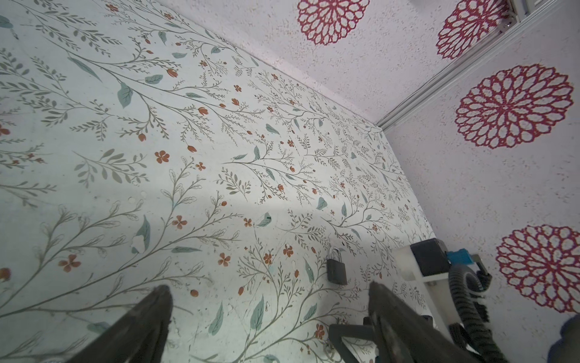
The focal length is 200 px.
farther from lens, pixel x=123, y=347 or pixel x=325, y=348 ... pixel x=325, y=348
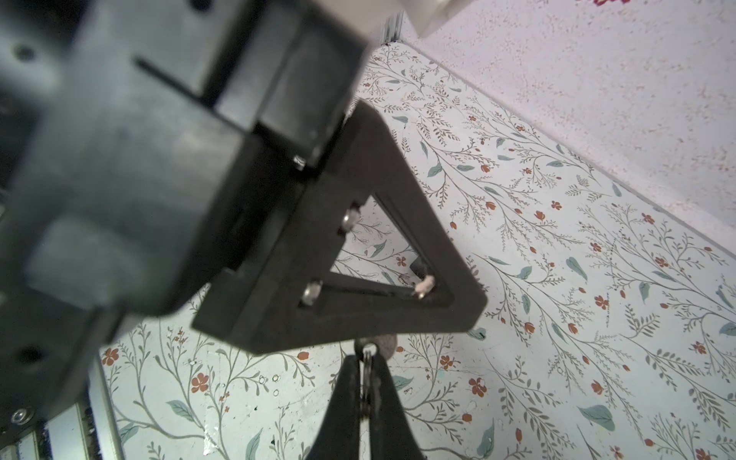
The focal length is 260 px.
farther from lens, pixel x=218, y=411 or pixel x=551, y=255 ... pixel x=551, y=255
